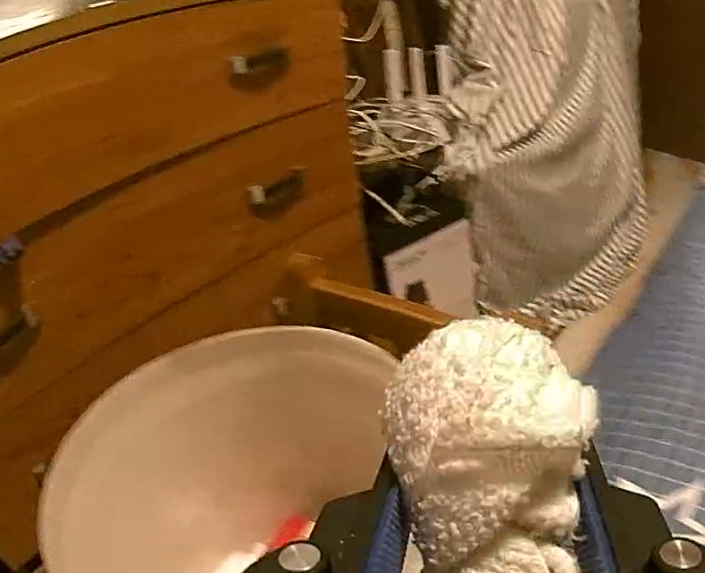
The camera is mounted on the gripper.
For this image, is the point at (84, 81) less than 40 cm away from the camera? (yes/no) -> No
